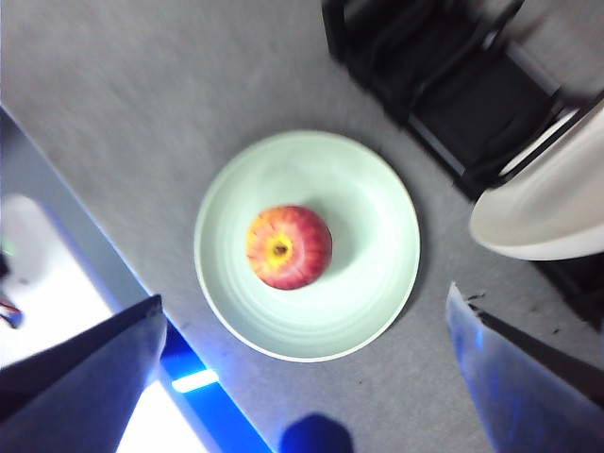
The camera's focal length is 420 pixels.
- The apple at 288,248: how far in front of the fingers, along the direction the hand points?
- 188mm
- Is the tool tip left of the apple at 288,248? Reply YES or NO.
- NO
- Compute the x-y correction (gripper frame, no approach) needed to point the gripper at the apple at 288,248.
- 16mm left; 65mm down
